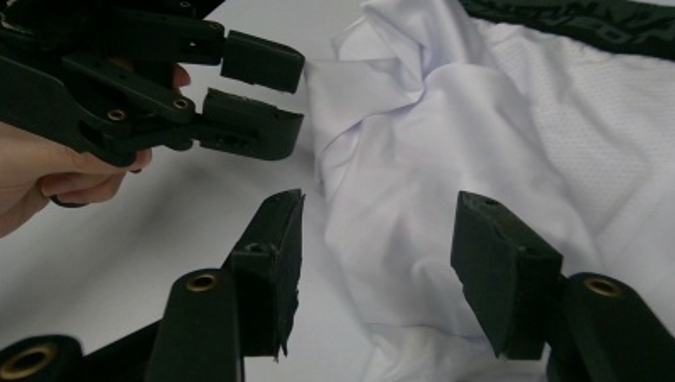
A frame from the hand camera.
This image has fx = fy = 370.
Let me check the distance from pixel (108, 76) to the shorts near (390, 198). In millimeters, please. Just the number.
118
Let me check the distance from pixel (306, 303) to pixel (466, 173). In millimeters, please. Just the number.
92
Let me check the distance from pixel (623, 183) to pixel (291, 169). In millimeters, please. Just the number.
165
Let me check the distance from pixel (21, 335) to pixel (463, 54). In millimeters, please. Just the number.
303
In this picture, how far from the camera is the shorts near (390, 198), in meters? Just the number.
0.157
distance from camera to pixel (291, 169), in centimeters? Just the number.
22.4
